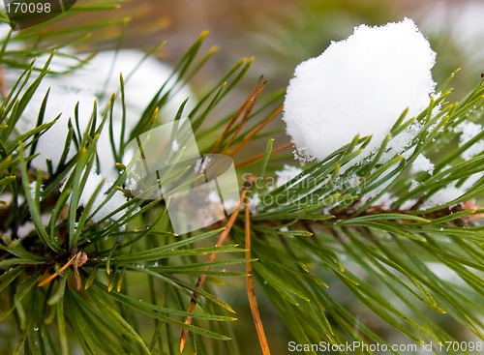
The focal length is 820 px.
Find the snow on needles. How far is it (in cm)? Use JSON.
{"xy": [358, 88], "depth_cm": 24.6}
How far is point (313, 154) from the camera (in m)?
0.255
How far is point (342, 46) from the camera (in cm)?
24.9
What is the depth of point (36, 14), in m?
0.280
